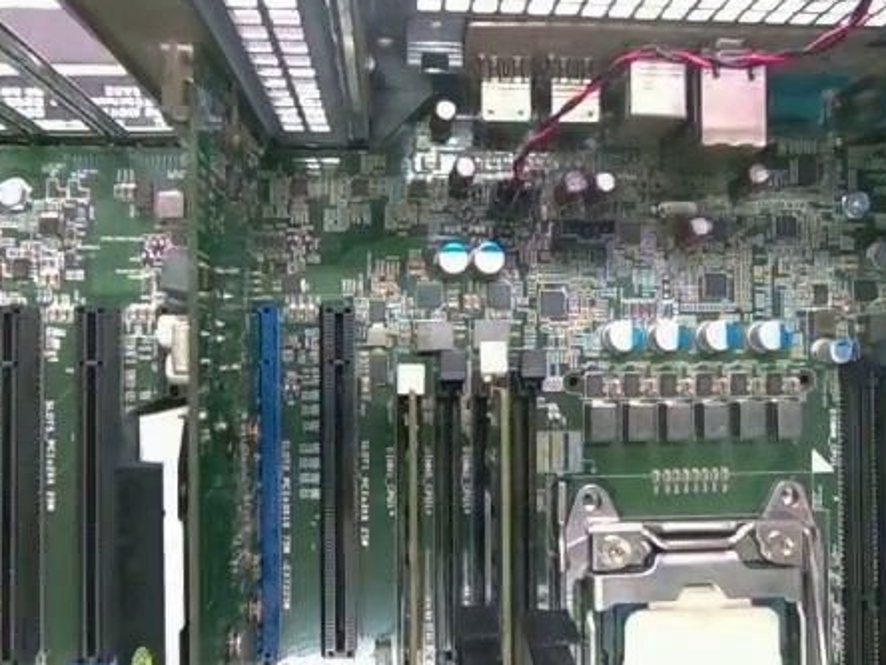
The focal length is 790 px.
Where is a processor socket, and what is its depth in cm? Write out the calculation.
Location: (695, 620)
Opposite edges: (567, 606), (827, 603)
Span in the image = √((827 − 567)² + (606 − 603)²) = 260 px
Physical span ≈ 7.2 cm
Depth = focal length × physical span ÷ span in the image = 790 × 7.2 ÷ 260 = 21.9 cm
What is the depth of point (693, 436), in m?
0.217
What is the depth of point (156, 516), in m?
0.139
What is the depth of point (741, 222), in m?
0.222
